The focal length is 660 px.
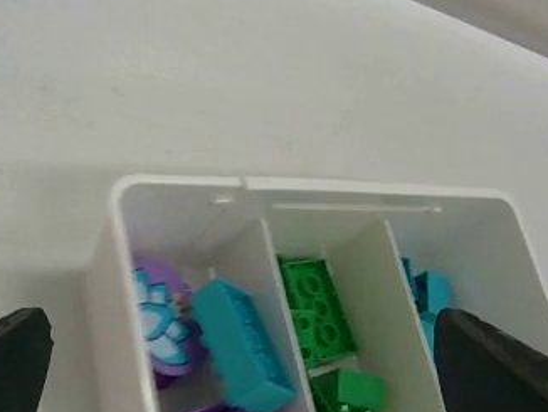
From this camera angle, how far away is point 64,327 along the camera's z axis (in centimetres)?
33.1

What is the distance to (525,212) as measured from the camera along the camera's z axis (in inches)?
23.09

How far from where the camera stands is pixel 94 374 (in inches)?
12.88

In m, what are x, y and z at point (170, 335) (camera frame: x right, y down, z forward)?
(-0.051, 0.064, 0.321)

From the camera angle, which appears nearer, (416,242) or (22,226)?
(22,226)

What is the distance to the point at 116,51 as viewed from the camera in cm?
43.2

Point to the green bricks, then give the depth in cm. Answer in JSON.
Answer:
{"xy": [318, 308], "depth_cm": 39.6}

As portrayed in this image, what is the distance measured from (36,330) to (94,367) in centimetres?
19.8

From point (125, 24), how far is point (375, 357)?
271 mm

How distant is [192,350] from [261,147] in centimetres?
17.8

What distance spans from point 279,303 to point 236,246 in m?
0.049

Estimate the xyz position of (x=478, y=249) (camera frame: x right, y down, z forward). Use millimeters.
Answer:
(134, 29, 429)

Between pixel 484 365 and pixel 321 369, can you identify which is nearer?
pixel 484 365

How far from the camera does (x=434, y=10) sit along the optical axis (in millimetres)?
665

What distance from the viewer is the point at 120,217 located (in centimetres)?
27.1

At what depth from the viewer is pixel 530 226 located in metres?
0.583

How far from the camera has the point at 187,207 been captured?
312 mm

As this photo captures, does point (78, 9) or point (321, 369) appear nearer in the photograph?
point (321, 369)
